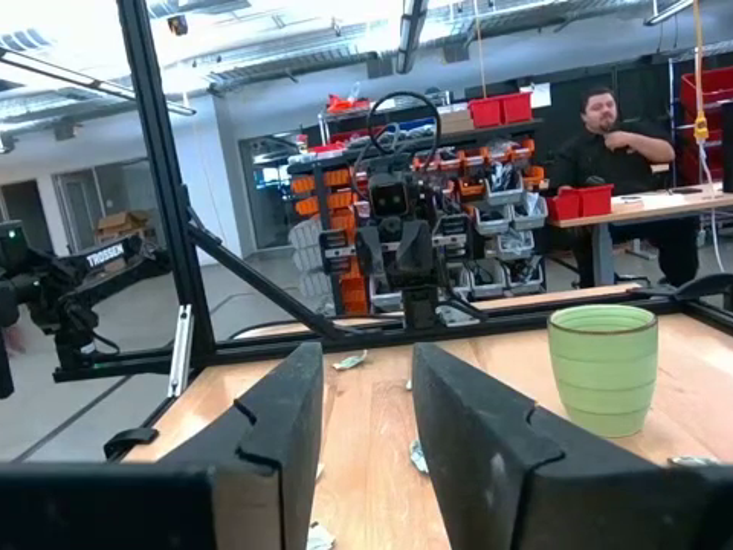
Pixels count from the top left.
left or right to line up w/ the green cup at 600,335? Right.
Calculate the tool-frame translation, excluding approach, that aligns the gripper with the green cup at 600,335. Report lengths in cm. Right by 22.8 cm / down by 13.6 cm.
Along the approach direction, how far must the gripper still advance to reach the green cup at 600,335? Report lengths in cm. 27.7 cm.
